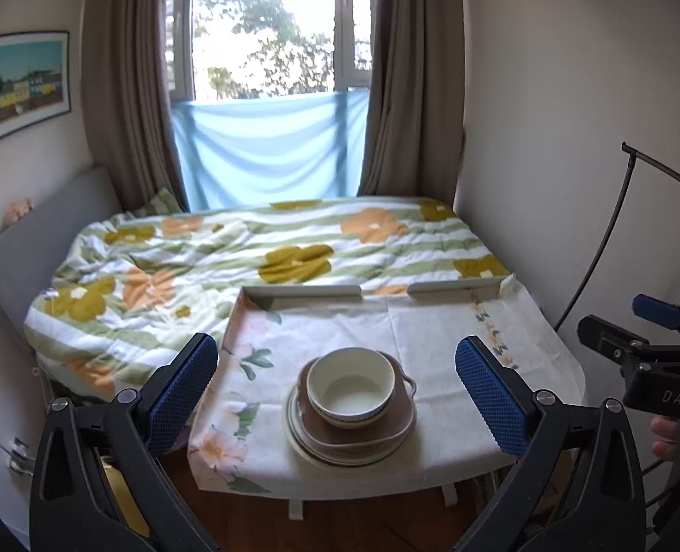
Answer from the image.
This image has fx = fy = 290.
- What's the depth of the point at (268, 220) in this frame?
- 129.4 centimeters.
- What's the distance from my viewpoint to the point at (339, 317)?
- 59.2 centimeters.
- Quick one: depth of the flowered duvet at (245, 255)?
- 108.8 centimeters.
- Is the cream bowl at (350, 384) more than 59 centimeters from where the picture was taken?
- No.
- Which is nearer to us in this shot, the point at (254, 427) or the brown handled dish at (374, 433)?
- The brown handled dish at (374, 433).
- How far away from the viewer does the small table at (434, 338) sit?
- 53.9 centimeters.
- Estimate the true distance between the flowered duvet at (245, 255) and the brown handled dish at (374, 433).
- 91.4 centimeters.
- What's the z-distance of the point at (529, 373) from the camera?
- 44.3 centimeters.
